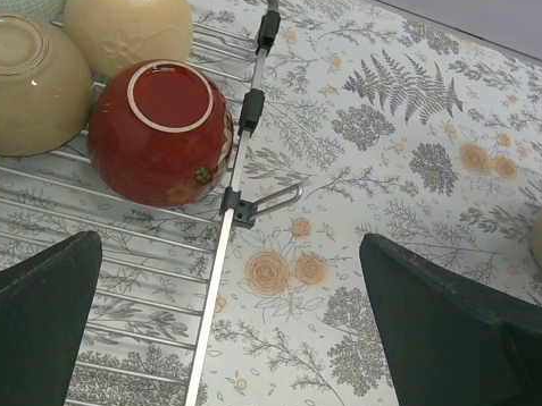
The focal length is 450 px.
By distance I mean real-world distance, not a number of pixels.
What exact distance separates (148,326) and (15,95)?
19.4 centimetres

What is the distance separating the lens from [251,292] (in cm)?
38.0

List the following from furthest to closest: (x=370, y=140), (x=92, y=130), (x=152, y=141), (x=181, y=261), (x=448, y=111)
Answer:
(x=448, y=111) > (x=370, y=140) > (x=181, y=261) > (x=92, y=130) > (x=152, y=141)

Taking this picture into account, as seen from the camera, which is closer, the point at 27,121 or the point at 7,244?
the point at 27,121

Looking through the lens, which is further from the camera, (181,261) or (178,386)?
(181,261)

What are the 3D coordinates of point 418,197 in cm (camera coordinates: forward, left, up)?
(47.3, -15.1, 0.6)

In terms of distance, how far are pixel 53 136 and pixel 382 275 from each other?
0.880ft

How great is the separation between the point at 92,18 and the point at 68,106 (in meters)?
0.07

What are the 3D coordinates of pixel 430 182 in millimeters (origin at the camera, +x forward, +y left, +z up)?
(485, -167, 23)

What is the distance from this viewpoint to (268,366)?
364 mm

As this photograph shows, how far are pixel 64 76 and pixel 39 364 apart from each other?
0.25 m

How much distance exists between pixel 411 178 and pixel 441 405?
40.2 centimetres

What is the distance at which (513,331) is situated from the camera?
7.5 centimetres

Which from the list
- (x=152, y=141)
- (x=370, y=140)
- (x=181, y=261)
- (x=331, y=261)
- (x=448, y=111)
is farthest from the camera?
(x=448, y=111)

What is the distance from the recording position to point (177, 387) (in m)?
0.34

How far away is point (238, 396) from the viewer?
34.8cm

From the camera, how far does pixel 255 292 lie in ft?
1.25

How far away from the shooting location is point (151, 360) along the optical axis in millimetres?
336

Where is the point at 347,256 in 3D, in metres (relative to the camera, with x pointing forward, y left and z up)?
(0.421, -0.070, -0.050)

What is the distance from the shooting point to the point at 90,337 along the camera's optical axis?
32.7cm

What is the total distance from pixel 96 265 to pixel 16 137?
20.1 cm

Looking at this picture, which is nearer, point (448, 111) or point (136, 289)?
point (136, 289)

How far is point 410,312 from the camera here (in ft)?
0.38
